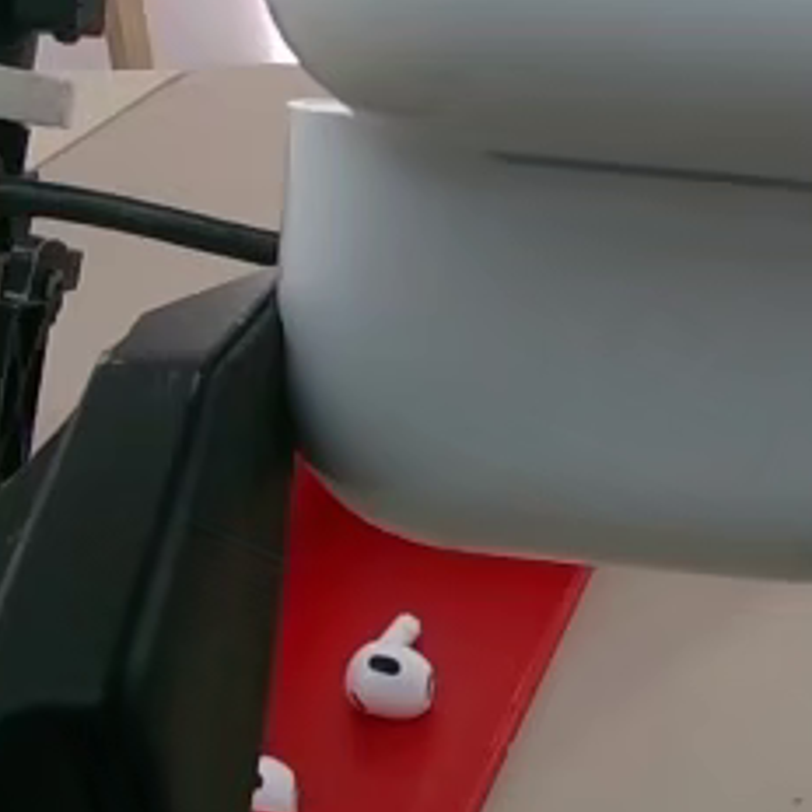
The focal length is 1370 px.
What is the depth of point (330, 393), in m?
0.091
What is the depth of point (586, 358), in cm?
8.8
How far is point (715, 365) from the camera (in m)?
0.087
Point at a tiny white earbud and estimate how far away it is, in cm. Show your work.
Position in the image: (386, 677)
Endpoints: (390, 624), (390, 719)
Apparent size = 719 − 624 = 95 px
Actual size ≈ 2.0 cm
Distance = focal length × actual size / apparent size = 1370 × 2.0 / 95 = 28.8 cm
